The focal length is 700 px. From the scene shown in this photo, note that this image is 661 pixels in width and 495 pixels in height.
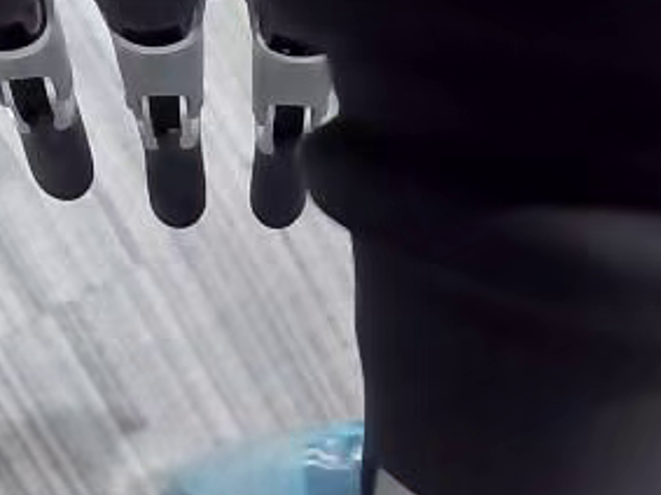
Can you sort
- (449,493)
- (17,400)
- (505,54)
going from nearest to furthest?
(505,54) < (449,493) < (17,400)

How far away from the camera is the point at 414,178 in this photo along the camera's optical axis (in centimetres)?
6.2

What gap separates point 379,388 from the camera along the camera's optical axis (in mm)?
78

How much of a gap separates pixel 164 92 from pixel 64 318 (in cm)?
49.2

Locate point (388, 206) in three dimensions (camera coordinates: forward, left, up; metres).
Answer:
(0.065, -0.005, 0.004)

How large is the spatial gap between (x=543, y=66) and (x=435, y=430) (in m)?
0.038

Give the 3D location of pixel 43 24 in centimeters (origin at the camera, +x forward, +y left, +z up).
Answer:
(11.3, 4.5, 3.4)

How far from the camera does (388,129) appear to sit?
0.064m

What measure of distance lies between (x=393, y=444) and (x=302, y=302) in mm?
615

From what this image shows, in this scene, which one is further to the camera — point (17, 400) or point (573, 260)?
point (17, 400)

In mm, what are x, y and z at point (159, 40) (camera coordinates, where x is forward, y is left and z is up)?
(112, 26, 31)

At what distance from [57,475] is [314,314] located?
277 millimetres

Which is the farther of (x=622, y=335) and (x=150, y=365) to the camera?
(x=150, y=365)

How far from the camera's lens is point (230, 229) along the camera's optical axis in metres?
0.675

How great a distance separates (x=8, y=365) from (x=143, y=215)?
0.570 ft

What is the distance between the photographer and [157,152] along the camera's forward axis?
158mm

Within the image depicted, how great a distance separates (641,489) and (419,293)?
0.030 meters

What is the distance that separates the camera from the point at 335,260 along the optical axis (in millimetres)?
723

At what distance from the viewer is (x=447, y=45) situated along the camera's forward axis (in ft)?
0.185

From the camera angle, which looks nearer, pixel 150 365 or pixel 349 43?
pixel 349 43

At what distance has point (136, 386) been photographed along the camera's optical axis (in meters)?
0.600

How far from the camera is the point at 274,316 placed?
2.216 feet

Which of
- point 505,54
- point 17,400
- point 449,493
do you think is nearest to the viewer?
point 505,54
